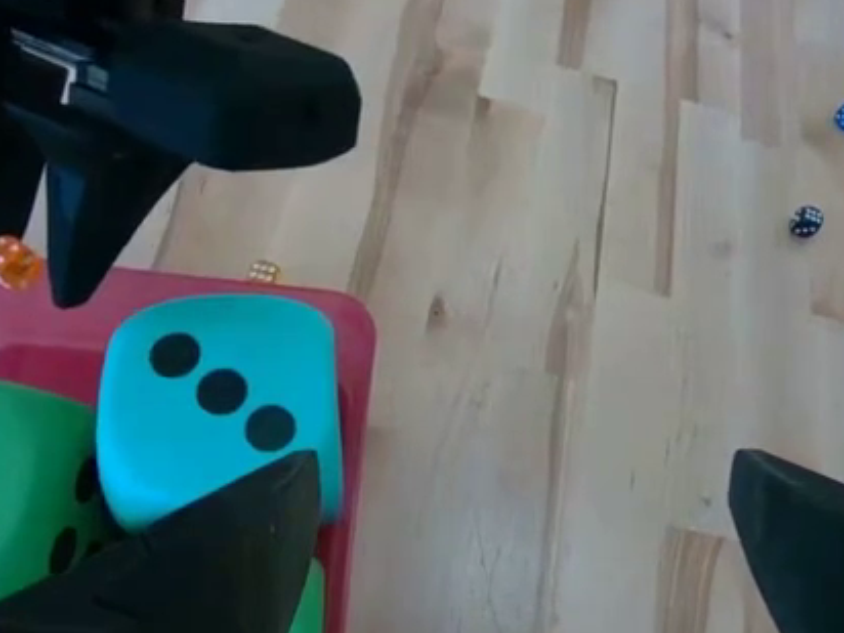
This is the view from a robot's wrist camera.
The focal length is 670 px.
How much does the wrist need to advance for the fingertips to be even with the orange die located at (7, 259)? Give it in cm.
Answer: 12.6
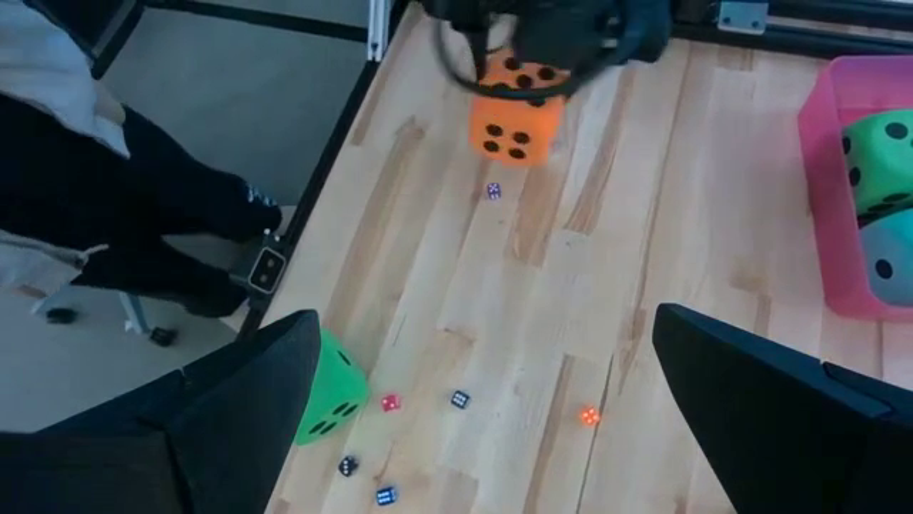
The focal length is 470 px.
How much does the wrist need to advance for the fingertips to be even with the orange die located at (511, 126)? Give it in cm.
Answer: 33.8
